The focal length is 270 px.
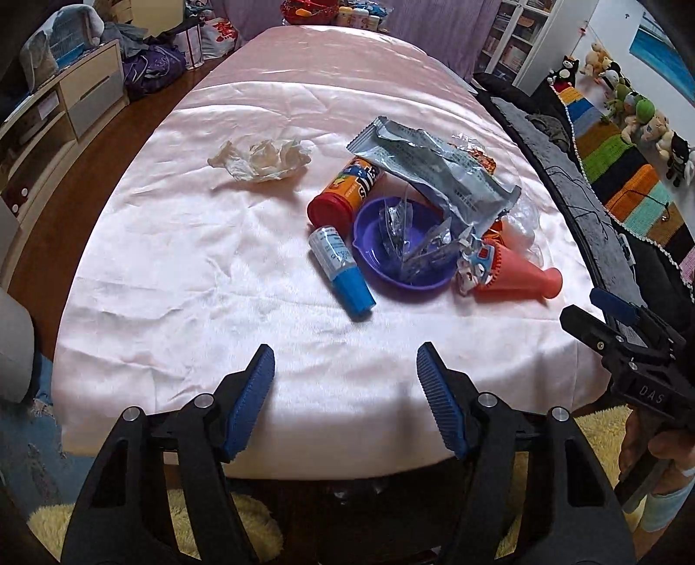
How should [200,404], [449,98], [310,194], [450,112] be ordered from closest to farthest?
[200,404] < [310,194] < [450,112] < [449,98]

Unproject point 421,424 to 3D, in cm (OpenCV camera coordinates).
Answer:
(4.2, 8.2, 13.2)

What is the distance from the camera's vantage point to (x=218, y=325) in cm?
13.8

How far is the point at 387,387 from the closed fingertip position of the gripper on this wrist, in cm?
3.4

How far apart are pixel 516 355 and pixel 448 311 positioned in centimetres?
6.6

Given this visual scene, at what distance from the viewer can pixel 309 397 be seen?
5.04 inches

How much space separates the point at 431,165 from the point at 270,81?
11.42 inches

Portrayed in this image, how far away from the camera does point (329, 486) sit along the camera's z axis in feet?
0.404

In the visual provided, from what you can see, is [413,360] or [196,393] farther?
[413,360]

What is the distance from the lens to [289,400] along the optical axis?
125 mm

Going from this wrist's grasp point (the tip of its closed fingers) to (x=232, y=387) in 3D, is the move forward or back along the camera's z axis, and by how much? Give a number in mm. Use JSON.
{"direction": "back", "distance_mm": 47}

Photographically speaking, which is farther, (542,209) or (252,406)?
(542,209)

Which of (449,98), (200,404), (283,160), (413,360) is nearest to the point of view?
(200,404)

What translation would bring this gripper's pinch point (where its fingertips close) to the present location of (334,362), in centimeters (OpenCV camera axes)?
(-0.7, 1.0, 1.1)

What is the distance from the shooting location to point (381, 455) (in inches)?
4.93

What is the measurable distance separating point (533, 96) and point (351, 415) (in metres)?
2.165

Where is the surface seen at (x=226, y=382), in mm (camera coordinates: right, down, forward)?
(-45, 38, 86)

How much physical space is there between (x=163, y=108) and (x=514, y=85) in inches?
85.92

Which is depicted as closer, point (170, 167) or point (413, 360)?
point (413, 360)

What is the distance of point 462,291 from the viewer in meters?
0.180

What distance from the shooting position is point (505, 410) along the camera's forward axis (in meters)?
0.067

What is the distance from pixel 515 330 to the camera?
6.85 inches

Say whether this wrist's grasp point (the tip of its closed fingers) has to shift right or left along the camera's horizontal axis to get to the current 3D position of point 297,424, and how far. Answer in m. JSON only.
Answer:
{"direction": "left", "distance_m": 0.026}

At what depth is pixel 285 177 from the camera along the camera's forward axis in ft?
0.660

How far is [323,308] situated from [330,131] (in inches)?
7.51

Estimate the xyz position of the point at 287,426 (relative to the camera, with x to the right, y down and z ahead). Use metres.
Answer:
(-0.031, 0.074, 0.119)

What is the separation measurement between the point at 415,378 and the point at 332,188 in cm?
12.8
